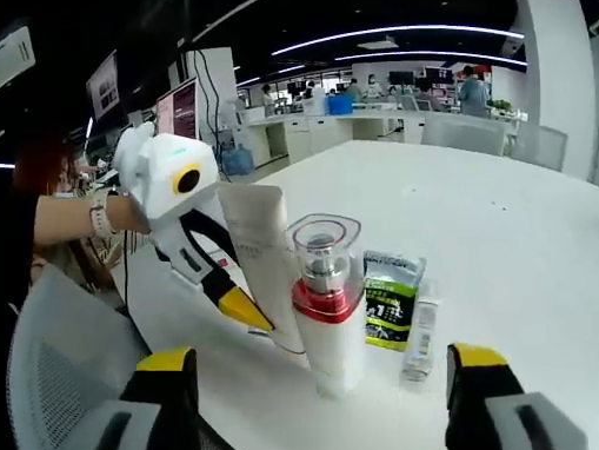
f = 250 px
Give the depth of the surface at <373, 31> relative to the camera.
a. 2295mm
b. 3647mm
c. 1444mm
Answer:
b.
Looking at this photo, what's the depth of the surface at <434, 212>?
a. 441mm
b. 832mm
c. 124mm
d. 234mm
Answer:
a.
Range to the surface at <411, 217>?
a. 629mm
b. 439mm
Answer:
b.
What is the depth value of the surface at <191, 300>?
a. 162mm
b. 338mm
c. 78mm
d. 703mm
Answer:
b.
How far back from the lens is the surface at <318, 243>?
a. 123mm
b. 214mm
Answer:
a.
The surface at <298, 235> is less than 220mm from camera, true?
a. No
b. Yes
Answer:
b.
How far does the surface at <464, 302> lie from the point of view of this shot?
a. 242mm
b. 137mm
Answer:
a.
